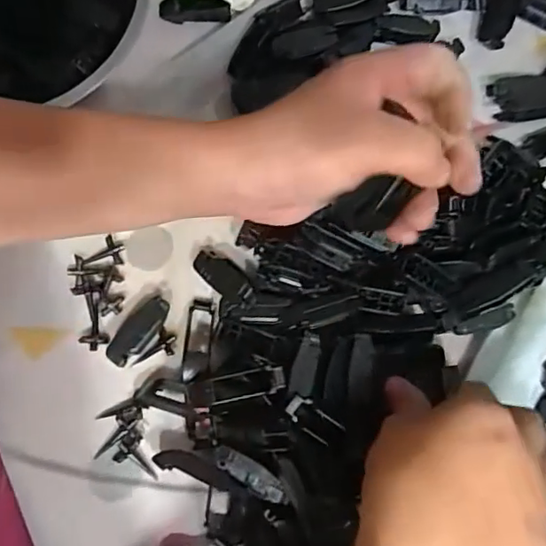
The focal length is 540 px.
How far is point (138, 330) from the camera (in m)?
0.336
